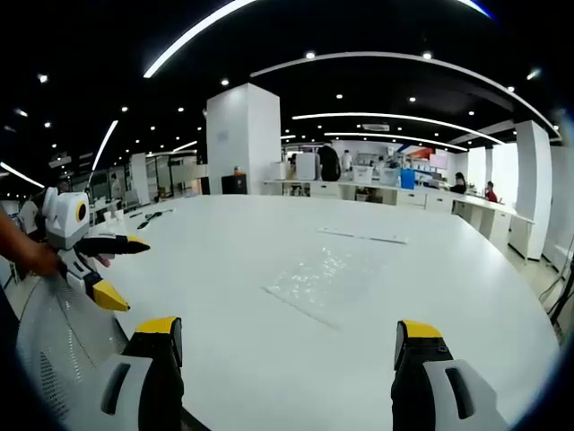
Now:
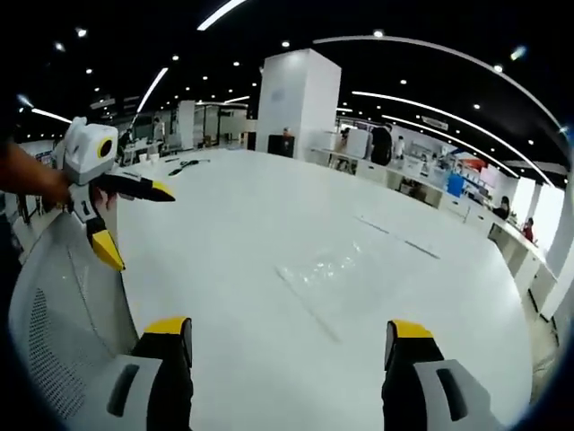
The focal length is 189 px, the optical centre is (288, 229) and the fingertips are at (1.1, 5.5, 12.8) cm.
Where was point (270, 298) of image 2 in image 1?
[265, 311]
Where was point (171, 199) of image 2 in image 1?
[147, 248]
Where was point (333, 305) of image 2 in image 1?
[324, 303]
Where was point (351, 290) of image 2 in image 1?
[335, 288]
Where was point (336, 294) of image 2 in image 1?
[325, 295]
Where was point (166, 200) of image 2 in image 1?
[143, 250]
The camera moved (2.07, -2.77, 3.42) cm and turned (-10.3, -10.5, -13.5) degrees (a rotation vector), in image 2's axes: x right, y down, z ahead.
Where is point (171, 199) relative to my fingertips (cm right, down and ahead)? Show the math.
Same point in image 1: (147, 248)
Lens distortion: too large to triangulate
Depth ~ 26.1 cm
Right of the camera ~ -18.9 cm
Down from the camera ~ -4.9 cm
From the fingertips = (right, down, depth) - fingertips = (-18.9, -4.9, 26.1) - (1.1, 5.5, 12.8) = (-20.0, -10.4, 13.3) cm
Between the fingers? no
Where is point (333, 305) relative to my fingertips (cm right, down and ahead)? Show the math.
Same point in image 1: (324, 303)
Lens distortion: small
Without the rotation = (324, 303) rotated by (10.3, 10.5, 13.5) degrees = (344, 279)
Shift in y = 279 - 305 = -26 px
Pixels from centre = 279 - 229 = 50 px
Depth = (focal length * move down - pixels from centre * move ahead) / shift = (189 * (-2.77) - 50 * 3.42) / (-26) = (-523.53 - 171) / (-26) = -694.53 / (-26) = 26.7 cm
Right of the camera ~ 6.8 cm
Down from the camera ~ 11.5 cm
From the fingertips = (right, down, depth) - fingertips = (6.8, 11.5, 26.7) - (1.1, 5.5, 12.8) = (5.7, 6.0, 13.9) cm
Between the fingers? no
